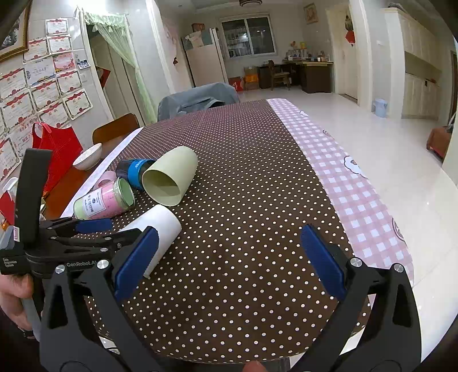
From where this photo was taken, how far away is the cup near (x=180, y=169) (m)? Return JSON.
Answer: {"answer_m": 0.280}
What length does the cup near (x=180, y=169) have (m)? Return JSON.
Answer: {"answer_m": 0.116}
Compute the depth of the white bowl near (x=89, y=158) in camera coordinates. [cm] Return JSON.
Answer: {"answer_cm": 54.4}
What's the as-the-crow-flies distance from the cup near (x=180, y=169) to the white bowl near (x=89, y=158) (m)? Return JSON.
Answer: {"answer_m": 0.554}
